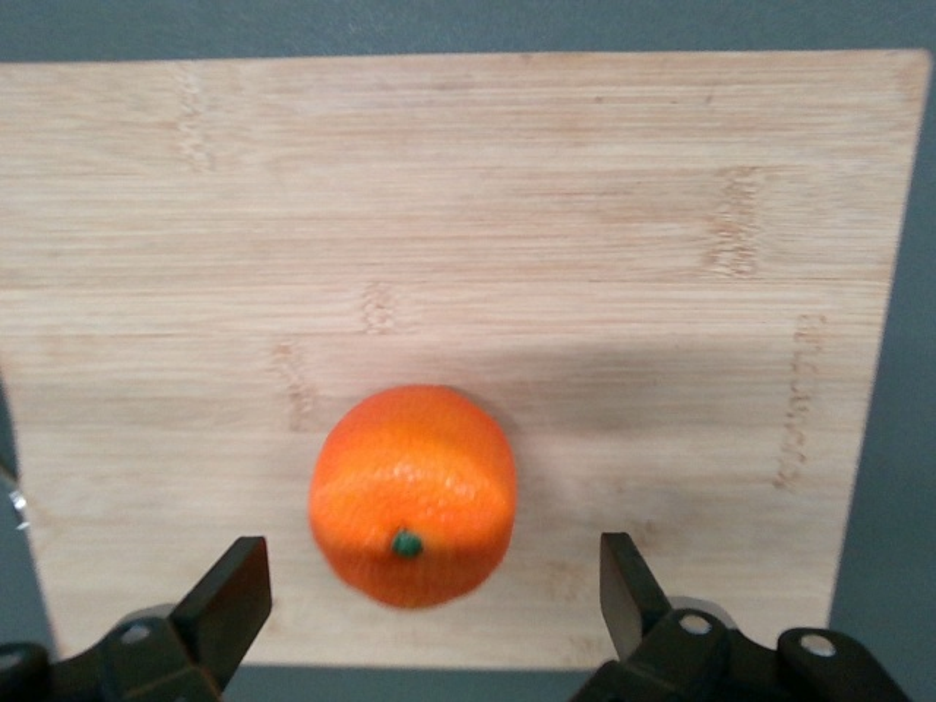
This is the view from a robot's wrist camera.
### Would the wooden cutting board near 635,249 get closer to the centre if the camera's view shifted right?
Yes.

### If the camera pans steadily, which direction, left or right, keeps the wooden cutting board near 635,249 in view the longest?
Right.

